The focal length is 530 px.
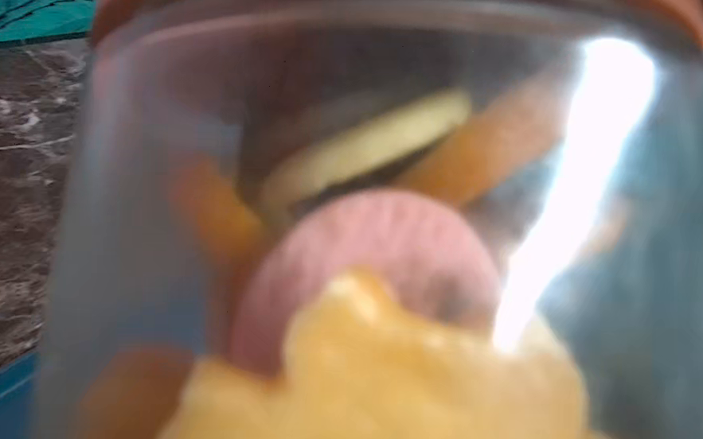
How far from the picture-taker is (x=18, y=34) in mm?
553

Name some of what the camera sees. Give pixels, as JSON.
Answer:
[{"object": "pink cookie", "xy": [376, 261]}]

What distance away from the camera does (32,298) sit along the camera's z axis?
1.177ft

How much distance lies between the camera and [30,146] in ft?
1.44

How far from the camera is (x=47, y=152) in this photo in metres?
0.44

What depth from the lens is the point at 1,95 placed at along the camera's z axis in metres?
0.46
